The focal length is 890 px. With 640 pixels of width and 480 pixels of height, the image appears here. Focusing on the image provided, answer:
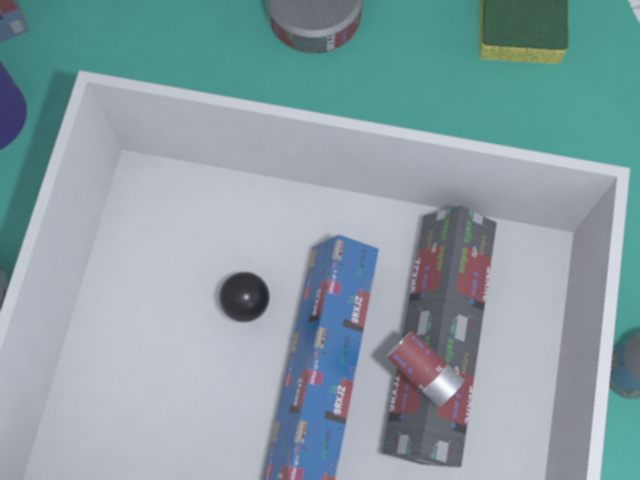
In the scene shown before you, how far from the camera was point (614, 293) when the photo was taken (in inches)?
23.26

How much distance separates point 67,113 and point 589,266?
0.395 m

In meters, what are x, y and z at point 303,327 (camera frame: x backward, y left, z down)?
(-0.673, 0.013, 0.066)

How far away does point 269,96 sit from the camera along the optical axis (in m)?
0.775

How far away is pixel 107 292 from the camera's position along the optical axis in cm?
71.5

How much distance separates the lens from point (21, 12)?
791 mm

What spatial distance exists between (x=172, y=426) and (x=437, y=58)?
0.388m

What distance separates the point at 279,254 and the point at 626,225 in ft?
0.943

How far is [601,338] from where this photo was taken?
0.581m

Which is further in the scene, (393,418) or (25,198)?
(25,198)

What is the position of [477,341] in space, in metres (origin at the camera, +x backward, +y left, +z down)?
(-0.662, -0.117, 0.076)

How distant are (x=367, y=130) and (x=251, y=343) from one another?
0.195m

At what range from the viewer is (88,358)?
69.8 centimetres

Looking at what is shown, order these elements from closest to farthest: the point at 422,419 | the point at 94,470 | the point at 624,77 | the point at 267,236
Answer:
the point at 422,419, the point at 94,470, the point at 267,236, the point at 624,77

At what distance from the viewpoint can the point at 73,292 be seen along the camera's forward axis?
0.702 metres

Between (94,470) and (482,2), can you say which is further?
(482,2)

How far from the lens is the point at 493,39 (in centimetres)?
75.8
